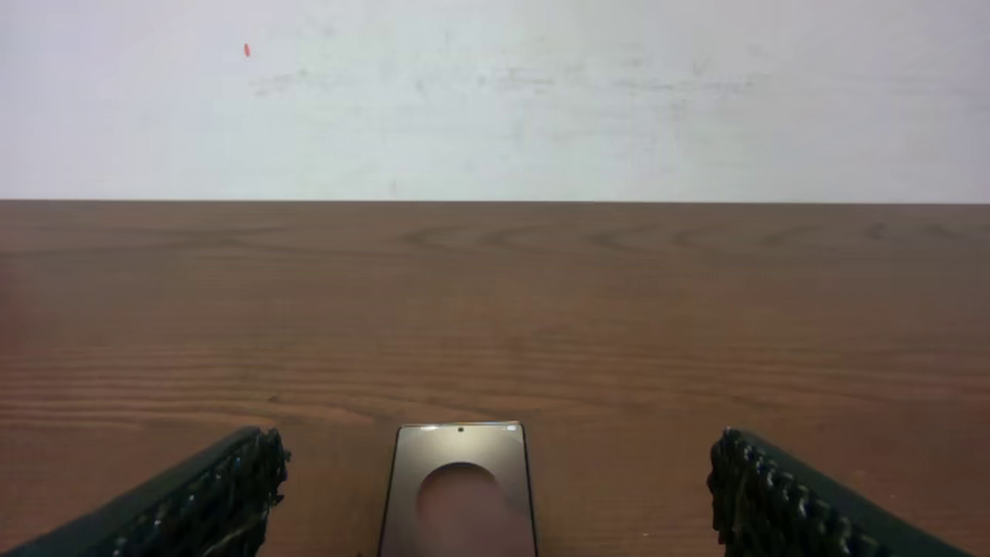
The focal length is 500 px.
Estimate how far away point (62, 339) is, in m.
0.369
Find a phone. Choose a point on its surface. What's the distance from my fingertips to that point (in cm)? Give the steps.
Where the fingertips would meet: at (493, 456), depth ≈ 9.5 cm
Phone: at (458, 503), depth ≈ 26.2 cm
Ahead = object depth − fingertip depth = 26.2 − 9.5 = 16.7 cm
Right of the fingertips ≈ -2.0 cm
Down from the fingertips ≈ 8.4 cm
Distance = √(ahead² + right² + down²) = √(16.7² + (-2.0)² + 8.4²) = 18.8 cm
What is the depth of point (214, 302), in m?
0.416
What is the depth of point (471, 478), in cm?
27.6
